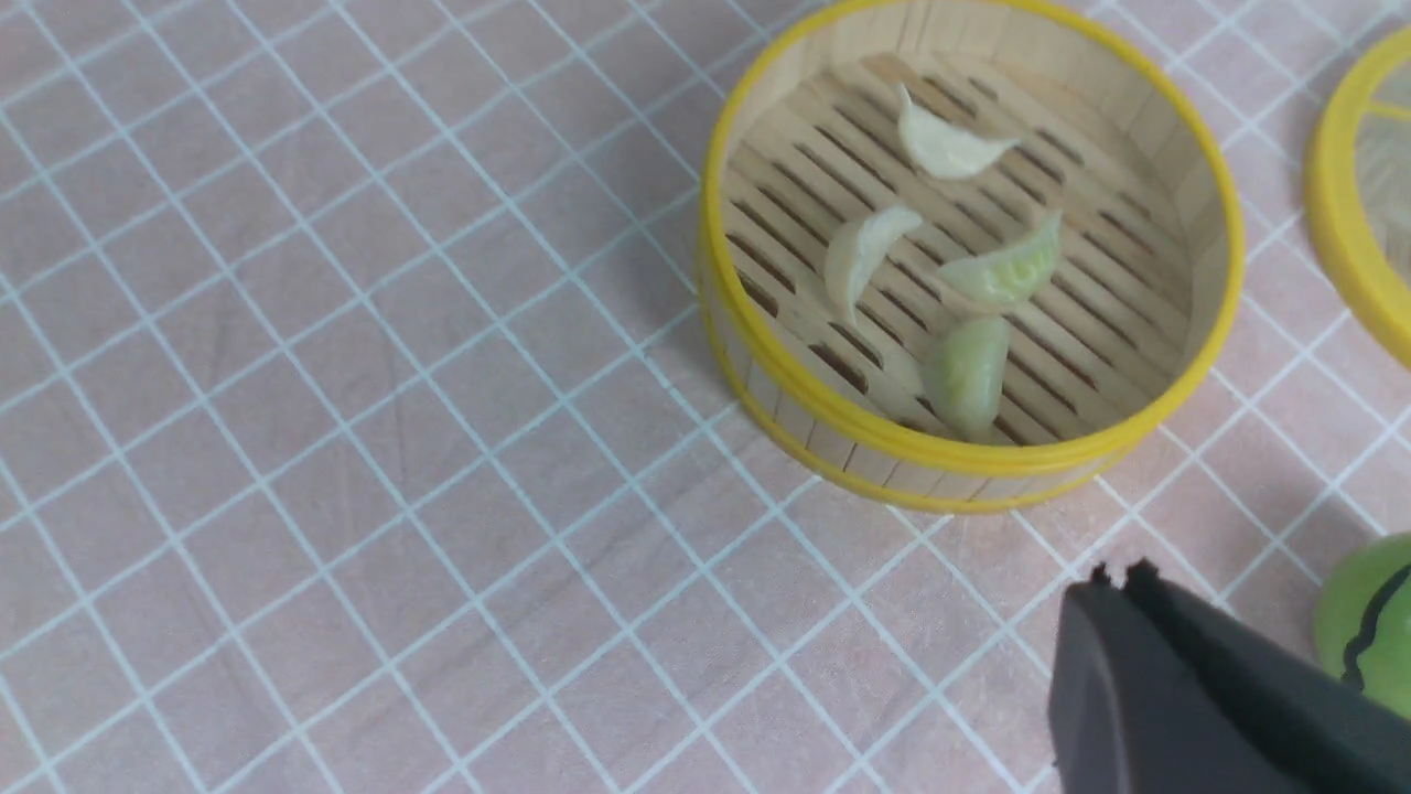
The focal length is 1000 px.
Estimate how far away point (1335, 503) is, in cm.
44.1
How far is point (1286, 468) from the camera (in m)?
0.446
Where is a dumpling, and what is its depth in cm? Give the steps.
Location: (864, 238)
Edges: (833, 235), (879, 266)
Size in pixels = √((879 - 833)² + (266 - 235)²) = 55 px
Actual size ≈ 2.4 cm
Distance = focal length · actual size / size in pixels = 1000 · 2.4 / 55 = 43.6 cm
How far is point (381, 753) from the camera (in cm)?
38.4
